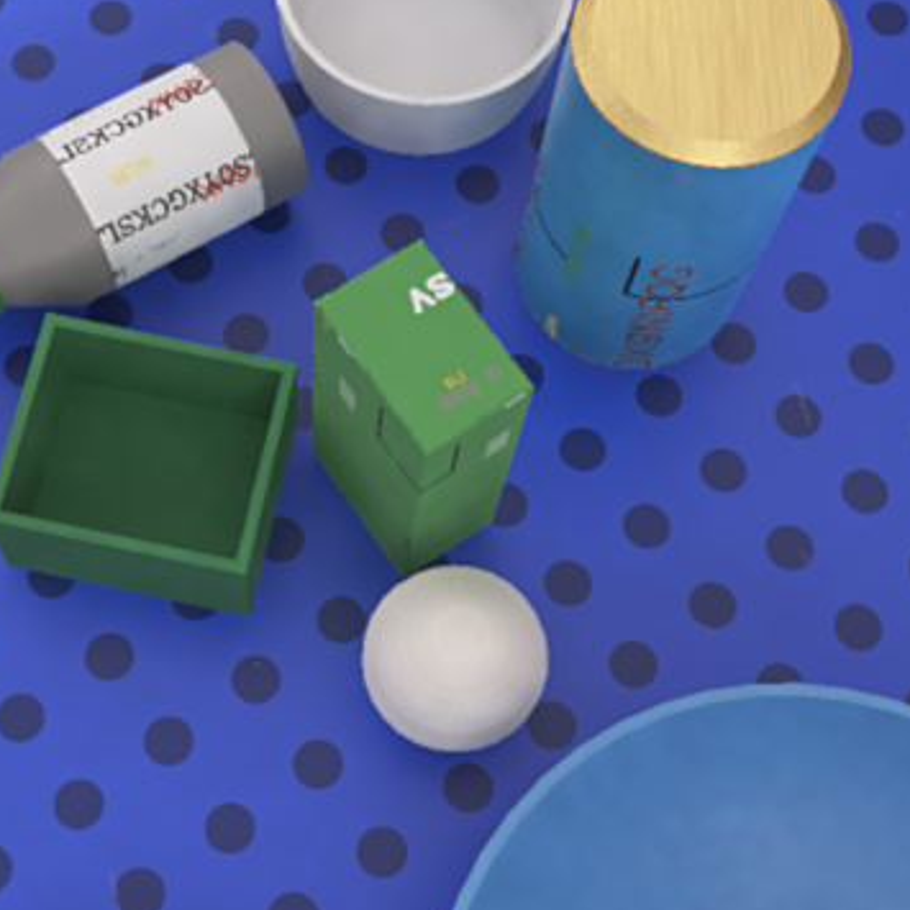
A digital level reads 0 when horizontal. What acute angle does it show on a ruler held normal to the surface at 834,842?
50 deg
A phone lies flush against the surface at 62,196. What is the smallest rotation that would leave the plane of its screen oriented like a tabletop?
14 deg
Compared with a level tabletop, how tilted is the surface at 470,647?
9 deg
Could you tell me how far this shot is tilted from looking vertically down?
22 deg
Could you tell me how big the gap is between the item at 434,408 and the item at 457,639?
0.3 inches
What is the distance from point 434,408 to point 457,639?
2.5 inches
